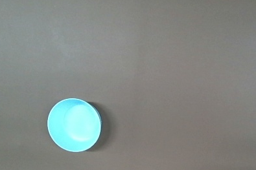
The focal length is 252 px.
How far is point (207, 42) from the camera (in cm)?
54.0
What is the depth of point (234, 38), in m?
0.54
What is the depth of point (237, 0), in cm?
52.4
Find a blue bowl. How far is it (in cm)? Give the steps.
Pixel: (74, 124)
Endpoints: (55, 105), (93, 144)
Apparent size = sqrt((93 - 55)^2 + (144 - 105)^2) = 54 px
True size: about 12.0 cm
Depth = focal length * true size / apparent size = 252 * 12.0 / 54 = 56.0 cm
